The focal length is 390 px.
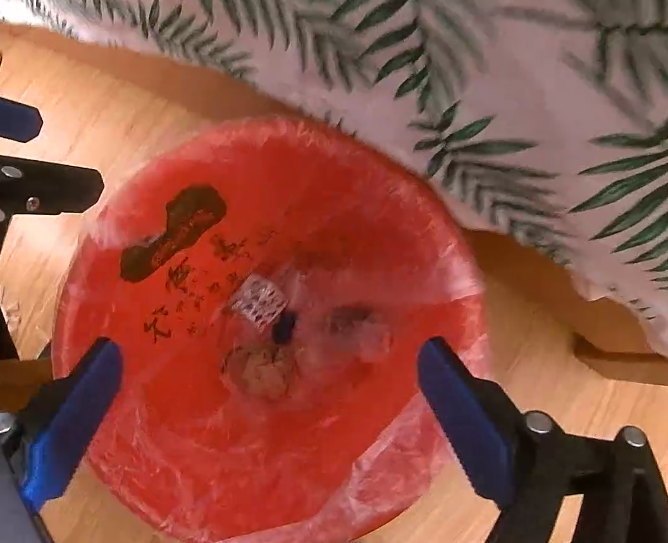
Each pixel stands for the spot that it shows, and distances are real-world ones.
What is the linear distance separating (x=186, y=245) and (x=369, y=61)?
247 mm

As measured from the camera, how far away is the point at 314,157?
258mm

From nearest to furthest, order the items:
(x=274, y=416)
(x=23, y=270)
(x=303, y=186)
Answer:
(x=303, y=186) → (x=274, y=416) → (x=23, y=270)

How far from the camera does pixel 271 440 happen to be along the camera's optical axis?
388 millimetres

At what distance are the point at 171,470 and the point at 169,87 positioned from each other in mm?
574

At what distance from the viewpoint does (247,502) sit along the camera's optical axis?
0.261 m

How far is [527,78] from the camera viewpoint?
105 millimetres

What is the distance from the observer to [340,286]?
406 mm

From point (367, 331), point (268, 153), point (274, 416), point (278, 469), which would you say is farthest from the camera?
point (274, 416)

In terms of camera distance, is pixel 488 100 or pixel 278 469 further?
pixel 278 469

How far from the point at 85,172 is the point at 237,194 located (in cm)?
18.9

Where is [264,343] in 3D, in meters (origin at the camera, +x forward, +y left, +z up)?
(0.467, 0.083, -0.089)

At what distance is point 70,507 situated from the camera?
0.472 m

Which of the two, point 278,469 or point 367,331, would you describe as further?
point 367,331

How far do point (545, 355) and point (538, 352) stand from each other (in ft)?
0.050

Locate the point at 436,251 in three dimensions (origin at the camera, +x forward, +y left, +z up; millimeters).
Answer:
(240, -65, 12)

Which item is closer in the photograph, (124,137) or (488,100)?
(488,100)

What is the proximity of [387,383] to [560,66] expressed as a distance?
27.4 cm

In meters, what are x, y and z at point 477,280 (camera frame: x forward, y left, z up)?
(0.232, -0.089, -0.007)

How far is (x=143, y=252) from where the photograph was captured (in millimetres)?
284

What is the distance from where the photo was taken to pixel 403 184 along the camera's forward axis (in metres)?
0.240

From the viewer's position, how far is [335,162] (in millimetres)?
255

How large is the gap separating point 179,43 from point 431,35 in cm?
17.7
